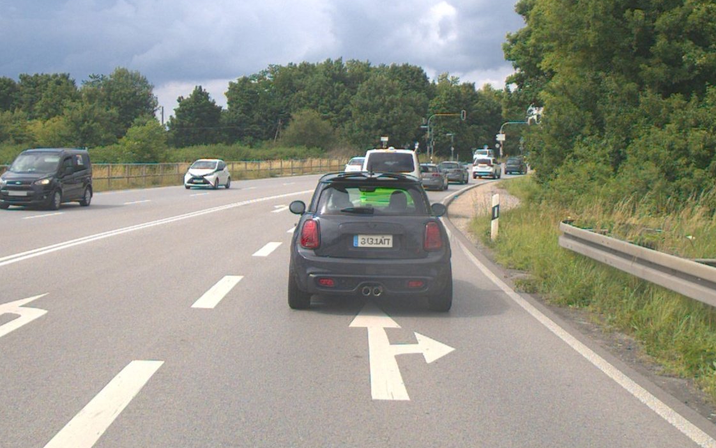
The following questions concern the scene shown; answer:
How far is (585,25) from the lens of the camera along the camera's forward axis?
27862mm

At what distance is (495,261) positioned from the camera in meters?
17.1

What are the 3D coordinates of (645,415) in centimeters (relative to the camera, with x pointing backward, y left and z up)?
(-661, -180, -114)

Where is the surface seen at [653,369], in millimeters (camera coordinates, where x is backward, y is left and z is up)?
(-8276, -2319, -1081)

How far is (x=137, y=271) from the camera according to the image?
46.9 feet

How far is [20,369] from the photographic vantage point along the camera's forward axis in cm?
758

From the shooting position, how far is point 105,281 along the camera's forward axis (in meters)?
13.0

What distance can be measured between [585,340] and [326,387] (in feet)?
10.2

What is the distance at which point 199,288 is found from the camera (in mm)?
12559

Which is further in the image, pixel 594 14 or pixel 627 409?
pixel 594 14

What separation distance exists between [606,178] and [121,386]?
745 inches

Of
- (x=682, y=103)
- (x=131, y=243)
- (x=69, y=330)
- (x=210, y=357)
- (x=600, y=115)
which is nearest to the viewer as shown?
(x=210, y=357)

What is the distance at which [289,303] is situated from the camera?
11531mm

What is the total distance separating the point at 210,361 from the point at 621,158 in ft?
74.6

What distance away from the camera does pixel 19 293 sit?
463 inches

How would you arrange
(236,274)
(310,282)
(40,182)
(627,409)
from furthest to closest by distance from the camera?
1. (40,182)
2. (236,274)
3. (310,282)
4. (627,409)

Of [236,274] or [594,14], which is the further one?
[594,14]

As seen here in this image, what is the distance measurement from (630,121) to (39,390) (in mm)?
22378

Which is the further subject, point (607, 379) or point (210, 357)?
point (210, 357)

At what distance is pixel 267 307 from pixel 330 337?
193cm

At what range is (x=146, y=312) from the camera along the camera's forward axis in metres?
10.6

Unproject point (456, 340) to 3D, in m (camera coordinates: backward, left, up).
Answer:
(-9.34, -0.88, -0.99)

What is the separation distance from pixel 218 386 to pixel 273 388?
39 centimetres
